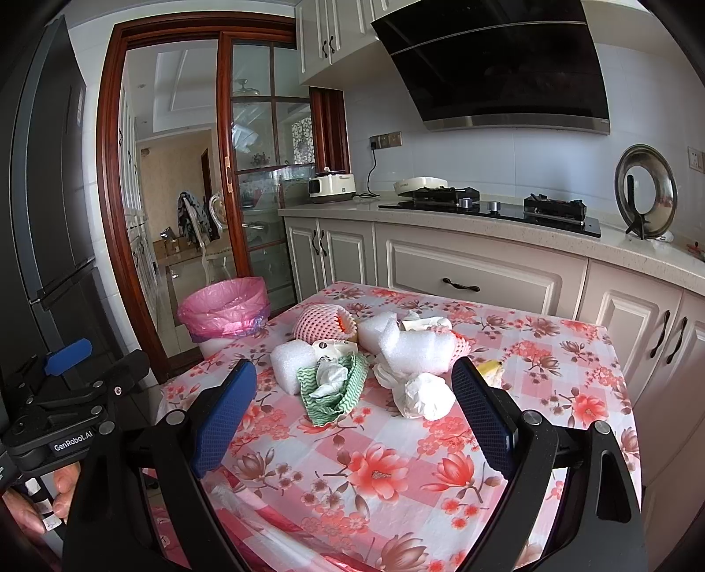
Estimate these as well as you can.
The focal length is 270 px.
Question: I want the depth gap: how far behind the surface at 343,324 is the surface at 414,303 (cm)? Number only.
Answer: 17.9

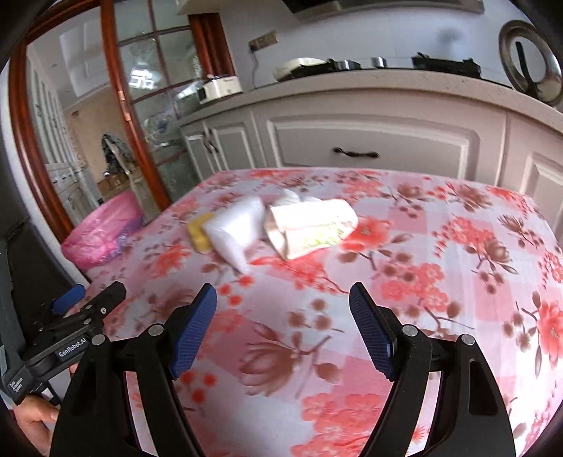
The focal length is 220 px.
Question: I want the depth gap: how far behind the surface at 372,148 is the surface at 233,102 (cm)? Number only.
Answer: 19.9

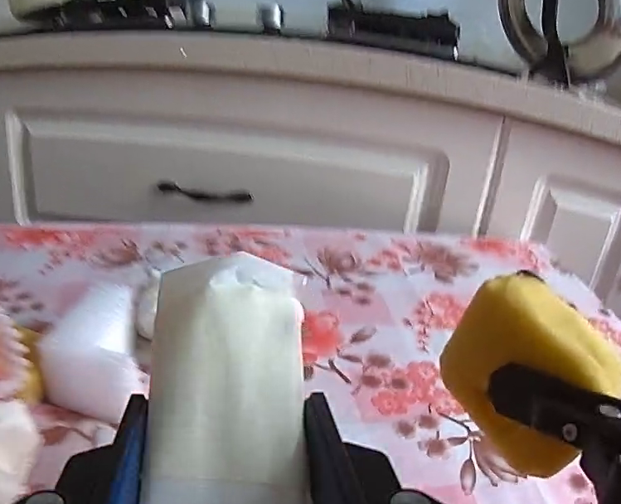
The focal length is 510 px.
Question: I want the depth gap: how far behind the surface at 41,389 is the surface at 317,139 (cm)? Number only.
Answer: 35.1

